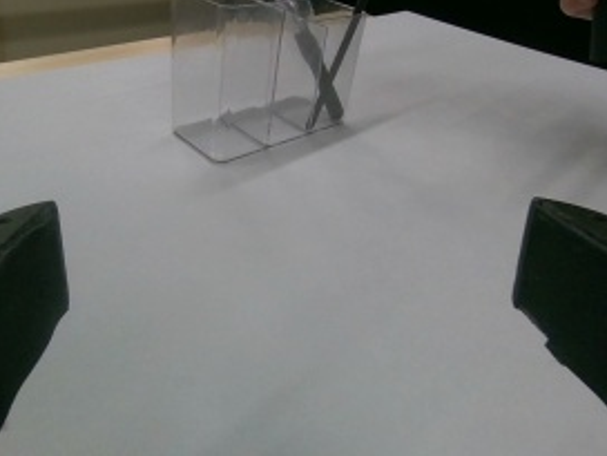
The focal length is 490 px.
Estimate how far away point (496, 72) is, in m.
0.511
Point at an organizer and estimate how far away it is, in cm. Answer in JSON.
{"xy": [237, 63], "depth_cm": 28.1}
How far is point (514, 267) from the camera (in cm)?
25.5
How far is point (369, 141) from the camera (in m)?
0.360
